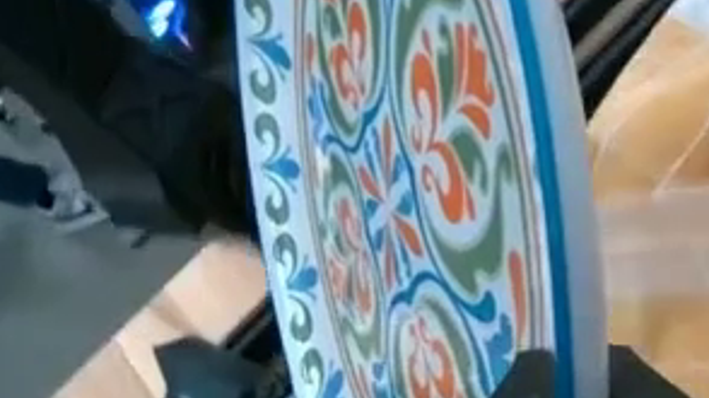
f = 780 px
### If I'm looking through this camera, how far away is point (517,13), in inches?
roughly 3.2 inches

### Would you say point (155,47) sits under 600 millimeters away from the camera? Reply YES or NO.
YES

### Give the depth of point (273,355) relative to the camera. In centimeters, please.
roughly 42.2 centimeters

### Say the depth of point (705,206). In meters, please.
roughly 0.268 meters

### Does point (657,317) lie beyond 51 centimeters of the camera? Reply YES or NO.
NO

